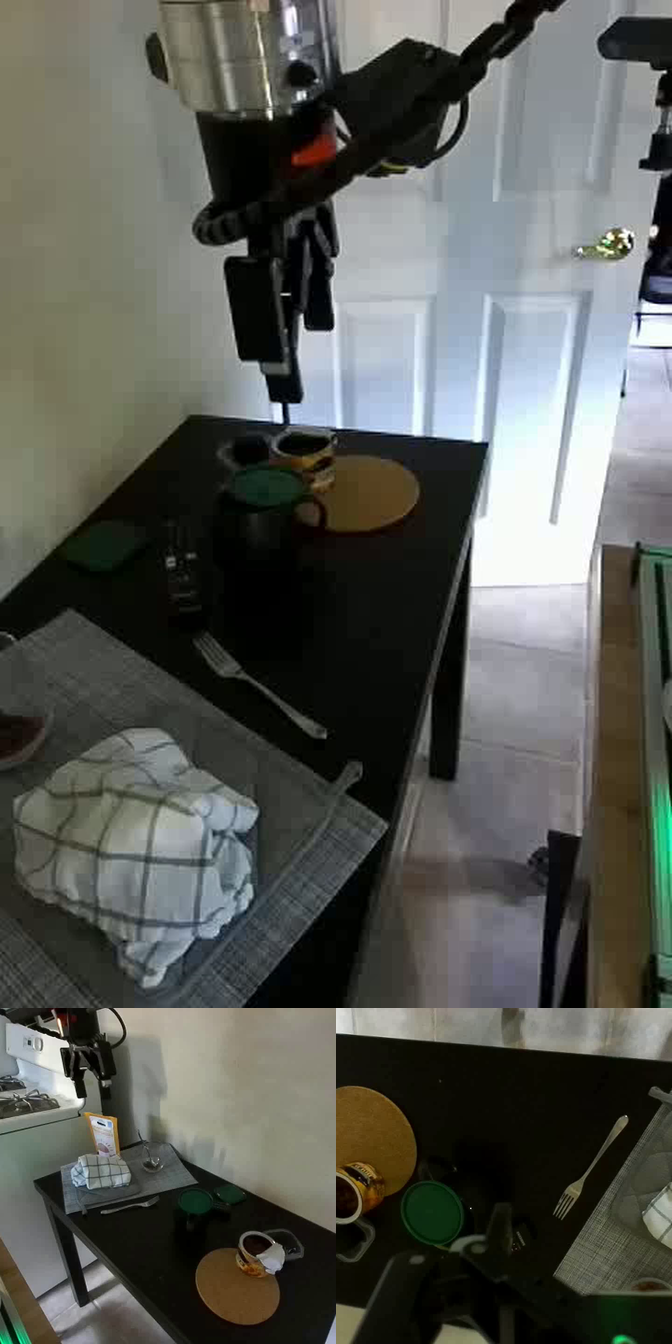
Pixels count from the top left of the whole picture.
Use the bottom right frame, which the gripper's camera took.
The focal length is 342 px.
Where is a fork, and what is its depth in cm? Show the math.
Pixel: (585, 1176)
Edges: (556, 1217), (624, 1115)
Size in the image = √((624 − 556)² + (1217 − 1115)²) = 123 px
Real size ≈ 18.7 cm
Distance from the camera = focal length × real size / size in the image = 342 × 18.7 / 123 = 52.0 cm
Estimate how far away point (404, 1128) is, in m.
0.542
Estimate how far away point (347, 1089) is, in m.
0.537
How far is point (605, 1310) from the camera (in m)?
0.080
